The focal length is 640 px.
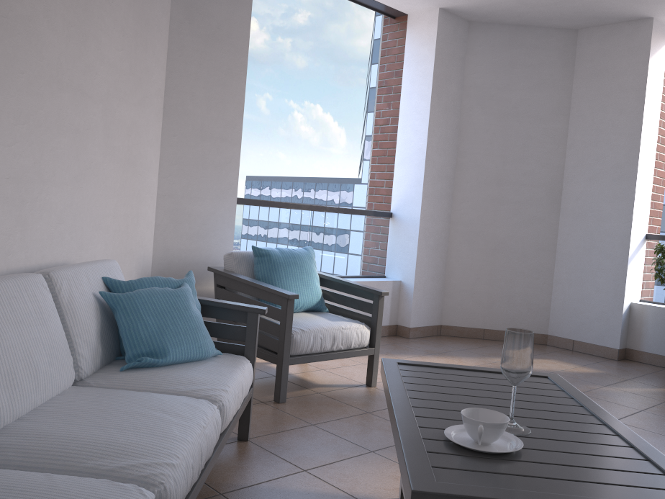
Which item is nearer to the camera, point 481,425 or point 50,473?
point 50,473

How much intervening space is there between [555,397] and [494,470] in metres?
0.82

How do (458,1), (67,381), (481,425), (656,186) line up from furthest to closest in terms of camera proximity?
(656,186) → (458,1) → (67,381) → (481,425)

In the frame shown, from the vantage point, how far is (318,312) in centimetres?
401

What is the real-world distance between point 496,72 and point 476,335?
2428 millimetres

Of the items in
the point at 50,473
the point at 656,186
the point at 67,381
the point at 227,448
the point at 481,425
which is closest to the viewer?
the point at 50,473

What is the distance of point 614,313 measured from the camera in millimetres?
5513

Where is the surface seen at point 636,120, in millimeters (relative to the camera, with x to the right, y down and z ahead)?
(2572, -1090, 5416)

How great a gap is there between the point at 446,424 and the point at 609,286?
4268 mm

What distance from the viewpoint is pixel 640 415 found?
3827 millimetres

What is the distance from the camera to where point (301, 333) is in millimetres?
3528

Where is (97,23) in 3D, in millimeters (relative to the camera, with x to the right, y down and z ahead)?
(-1034, -994, 2783)

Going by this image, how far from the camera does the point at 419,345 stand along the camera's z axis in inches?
212

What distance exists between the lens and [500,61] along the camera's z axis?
5.83m

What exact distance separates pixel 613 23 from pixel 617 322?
259 cm

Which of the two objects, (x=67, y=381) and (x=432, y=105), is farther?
(x=432, y=105)

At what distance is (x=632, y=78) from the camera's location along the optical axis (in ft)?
17.9

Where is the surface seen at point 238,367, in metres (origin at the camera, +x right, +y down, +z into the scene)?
(-0.38, 0.47, 2.55)

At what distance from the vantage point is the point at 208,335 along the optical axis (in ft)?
8.51

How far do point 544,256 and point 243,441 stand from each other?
3.95 meters

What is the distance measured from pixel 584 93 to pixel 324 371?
354 centimetres

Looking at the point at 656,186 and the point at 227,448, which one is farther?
the point at 656,186

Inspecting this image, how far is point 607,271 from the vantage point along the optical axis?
5571 millimetres
